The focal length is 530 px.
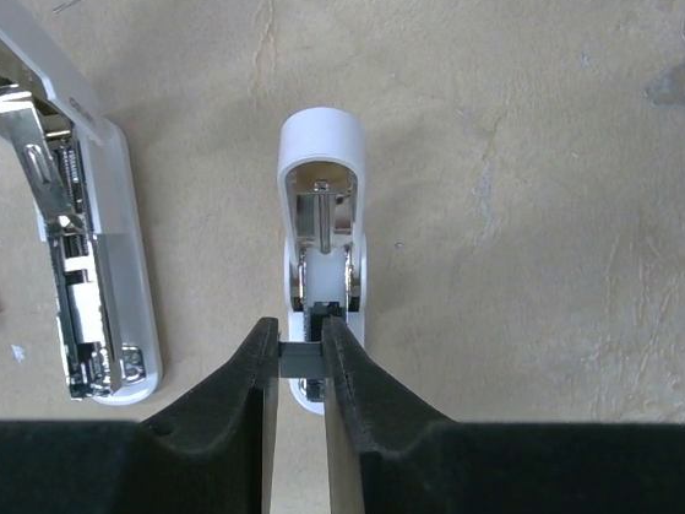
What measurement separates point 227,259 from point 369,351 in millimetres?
63

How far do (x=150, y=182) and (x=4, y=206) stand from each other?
0.190 feet

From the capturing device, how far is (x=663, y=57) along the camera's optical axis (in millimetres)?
196

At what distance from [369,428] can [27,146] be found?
138 millimetres

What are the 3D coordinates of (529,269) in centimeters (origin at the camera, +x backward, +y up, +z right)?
(-19.9, -0.5, 6.8)

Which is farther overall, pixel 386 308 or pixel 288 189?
pixel 386 308

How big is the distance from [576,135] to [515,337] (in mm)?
76

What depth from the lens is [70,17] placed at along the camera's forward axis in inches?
7.58

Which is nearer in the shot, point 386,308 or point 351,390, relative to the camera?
point 351,390

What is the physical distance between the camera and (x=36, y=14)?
0.631ft

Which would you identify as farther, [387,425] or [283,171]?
[283,171]

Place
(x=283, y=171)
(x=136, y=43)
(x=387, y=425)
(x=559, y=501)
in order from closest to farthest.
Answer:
(x=559, y=501)
(x=387, y=425)
(x=283, y=171)
(x=136, y=43)

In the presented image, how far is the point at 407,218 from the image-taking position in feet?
0.648

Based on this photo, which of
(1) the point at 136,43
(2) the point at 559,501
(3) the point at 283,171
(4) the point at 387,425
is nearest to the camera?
(2) the point at 559,501

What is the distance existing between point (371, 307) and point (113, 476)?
6.67 inches

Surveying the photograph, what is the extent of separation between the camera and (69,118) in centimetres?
15.6

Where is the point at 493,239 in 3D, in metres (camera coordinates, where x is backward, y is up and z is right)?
(-0.198, 0.006, 0.054)

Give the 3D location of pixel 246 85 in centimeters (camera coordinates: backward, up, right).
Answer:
(-19.4, 6.3, -3.5)

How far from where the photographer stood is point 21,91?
14.5cm

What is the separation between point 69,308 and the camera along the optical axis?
17.0cm

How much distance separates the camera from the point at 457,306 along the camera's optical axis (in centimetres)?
19.9

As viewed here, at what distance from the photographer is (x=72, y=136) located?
6.39 inches

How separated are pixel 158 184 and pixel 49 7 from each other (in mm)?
77
